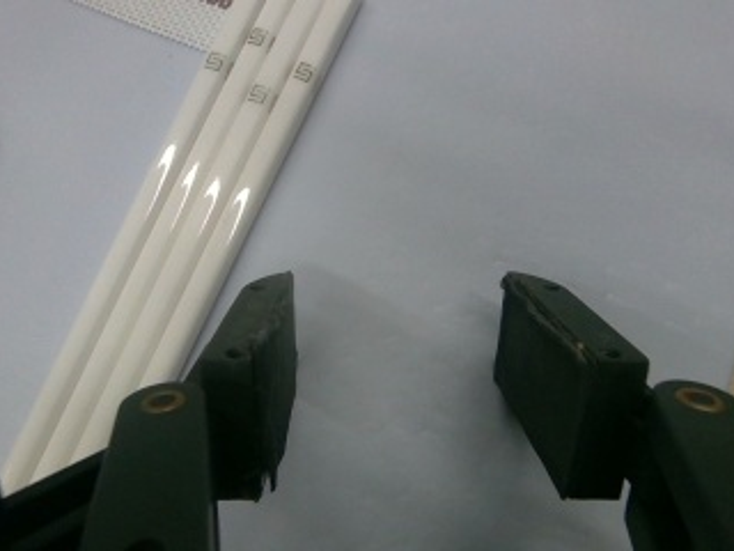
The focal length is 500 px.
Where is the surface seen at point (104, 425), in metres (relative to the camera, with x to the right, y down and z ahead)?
(-0.055, 0.032, 0.103)

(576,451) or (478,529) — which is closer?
(576,451)

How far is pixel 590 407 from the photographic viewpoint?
0.07 meters

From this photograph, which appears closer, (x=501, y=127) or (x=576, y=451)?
(x=576, y=451)

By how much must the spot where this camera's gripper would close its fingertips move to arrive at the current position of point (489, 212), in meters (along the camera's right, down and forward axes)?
(0.024, -0.022, 0.007)

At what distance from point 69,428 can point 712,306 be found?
0.14 metres

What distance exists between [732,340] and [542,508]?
5.6 centimetres

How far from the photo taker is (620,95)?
0.423 ft

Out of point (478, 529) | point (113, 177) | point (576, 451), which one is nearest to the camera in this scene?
point (576, 451)

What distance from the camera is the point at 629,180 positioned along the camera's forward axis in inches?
4.81

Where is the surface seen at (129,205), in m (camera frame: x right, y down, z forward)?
(-0.059, -0.017, 0.121)

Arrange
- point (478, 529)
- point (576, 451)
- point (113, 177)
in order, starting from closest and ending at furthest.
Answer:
point (576, 451), point (478, 529), point (113, 177)

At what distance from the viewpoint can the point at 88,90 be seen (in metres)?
0.13

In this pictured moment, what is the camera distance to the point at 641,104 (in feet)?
0.42

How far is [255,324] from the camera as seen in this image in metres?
0.07

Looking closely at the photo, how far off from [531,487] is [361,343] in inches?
1.80

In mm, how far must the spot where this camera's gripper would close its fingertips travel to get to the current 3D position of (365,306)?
6

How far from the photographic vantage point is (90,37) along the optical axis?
135 mm

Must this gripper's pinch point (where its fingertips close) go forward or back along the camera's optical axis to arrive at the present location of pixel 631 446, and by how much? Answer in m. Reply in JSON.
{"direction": "back", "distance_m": 0.044}

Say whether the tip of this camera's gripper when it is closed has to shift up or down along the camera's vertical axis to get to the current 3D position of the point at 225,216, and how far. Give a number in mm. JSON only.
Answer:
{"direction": "up", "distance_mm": 20}

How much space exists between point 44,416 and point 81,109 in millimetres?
78

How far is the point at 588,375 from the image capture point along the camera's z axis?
6.6 centimetres

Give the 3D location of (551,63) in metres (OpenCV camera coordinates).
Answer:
(0.048, -0.056, 0.132)

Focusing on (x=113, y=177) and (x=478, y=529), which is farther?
(x=113, y=177)

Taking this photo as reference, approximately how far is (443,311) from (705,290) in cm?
5.9

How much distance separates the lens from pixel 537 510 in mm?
101

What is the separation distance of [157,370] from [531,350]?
0.250ft
